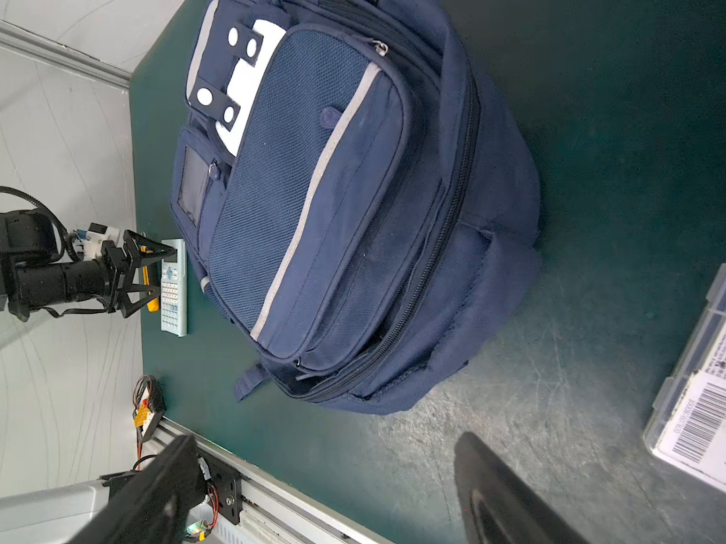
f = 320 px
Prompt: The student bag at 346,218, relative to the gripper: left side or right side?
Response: Right.

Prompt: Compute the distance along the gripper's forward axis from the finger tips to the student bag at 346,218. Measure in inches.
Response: 5.7 inches.

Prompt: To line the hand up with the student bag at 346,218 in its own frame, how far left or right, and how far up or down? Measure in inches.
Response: Right 0.8 inches, up 0.8 inches.

